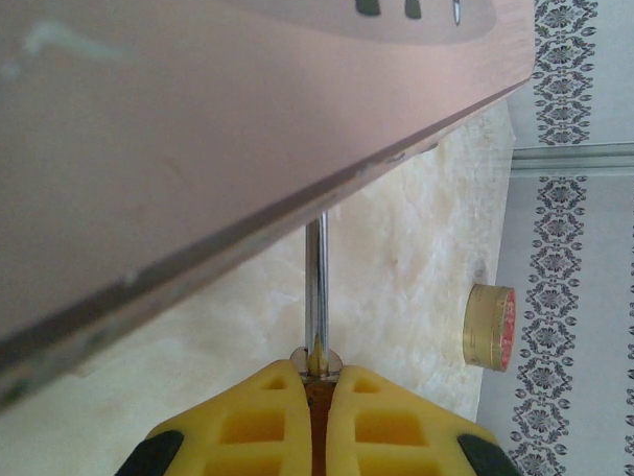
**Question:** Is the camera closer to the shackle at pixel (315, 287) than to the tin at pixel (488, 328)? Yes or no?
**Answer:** Yes.

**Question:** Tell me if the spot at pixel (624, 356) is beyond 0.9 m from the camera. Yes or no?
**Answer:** No.

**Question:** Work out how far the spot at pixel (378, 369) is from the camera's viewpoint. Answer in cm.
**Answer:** Roughly 26.7 cm.

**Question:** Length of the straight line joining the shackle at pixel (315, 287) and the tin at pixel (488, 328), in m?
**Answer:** Roughly 0.411 m.

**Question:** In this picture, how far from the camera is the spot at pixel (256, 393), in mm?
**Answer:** Roughly 77 mm.

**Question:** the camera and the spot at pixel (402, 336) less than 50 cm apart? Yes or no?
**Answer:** Yes.

